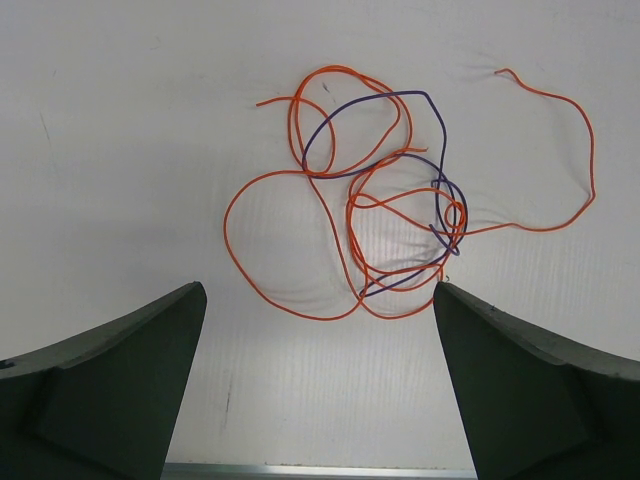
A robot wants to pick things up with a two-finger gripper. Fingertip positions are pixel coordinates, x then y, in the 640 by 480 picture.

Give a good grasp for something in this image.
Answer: [[424, 227], [471, 205]]

